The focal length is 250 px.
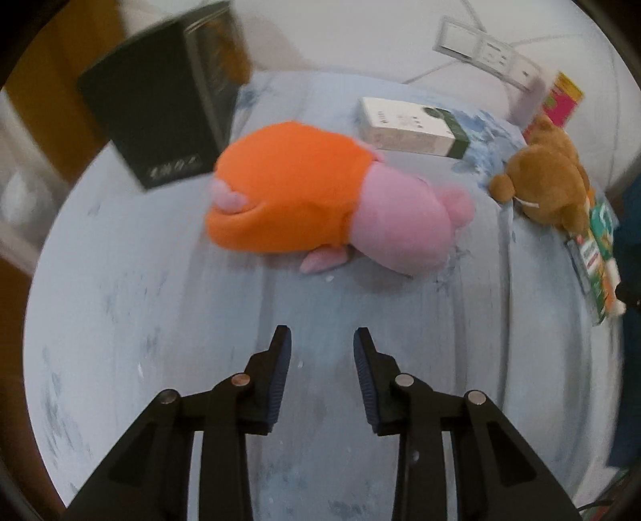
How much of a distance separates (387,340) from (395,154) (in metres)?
0.206

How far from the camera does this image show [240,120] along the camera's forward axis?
0.273 meters

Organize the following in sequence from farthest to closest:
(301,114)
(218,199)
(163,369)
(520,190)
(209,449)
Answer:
1. (301,114)
2. (520,190)
3. (163,369)
4. (218,199)
5. (209,449)

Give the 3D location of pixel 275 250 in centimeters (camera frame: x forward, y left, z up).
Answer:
(16.6, 3.0, 1.3)

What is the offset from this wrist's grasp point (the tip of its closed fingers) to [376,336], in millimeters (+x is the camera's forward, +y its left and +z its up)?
(48, -43, -15)

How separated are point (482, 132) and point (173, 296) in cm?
48.9

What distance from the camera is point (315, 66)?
0.352m

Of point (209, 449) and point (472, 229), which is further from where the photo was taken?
point (472, 229)

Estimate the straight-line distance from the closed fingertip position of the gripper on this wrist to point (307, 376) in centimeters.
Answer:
5.5

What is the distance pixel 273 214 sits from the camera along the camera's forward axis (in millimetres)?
141

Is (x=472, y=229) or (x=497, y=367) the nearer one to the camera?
(x=497, y=367)

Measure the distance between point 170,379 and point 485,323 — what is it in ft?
0.897

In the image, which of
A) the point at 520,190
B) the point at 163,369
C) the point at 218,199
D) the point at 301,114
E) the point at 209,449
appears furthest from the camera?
the point at 301,114

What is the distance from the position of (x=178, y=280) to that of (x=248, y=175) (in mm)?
116

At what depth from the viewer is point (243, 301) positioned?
18.5 cm

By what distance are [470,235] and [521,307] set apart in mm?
94

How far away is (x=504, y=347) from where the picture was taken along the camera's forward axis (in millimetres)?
174

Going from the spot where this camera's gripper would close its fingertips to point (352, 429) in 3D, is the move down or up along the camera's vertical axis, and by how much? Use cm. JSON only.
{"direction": "down", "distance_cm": 8.1}

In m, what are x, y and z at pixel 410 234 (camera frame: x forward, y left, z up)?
(0.143, -0.055, 0.022)

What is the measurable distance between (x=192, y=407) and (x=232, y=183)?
0.397 feet

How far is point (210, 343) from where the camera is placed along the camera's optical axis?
171mm

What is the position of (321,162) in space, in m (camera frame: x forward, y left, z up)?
(0.144, -0.001, 0.067)

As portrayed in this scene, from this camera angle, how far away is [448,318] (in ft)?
0.607

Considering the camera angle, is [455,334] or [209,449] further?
[455,334]

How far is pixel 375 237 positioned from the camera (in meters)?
0.151

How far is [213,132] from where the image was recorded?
195 millimetres

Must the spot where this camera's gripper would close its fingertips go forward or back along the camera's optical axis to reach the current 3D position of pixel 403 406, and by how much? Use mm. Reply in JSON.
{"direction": "back", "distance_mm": 64}
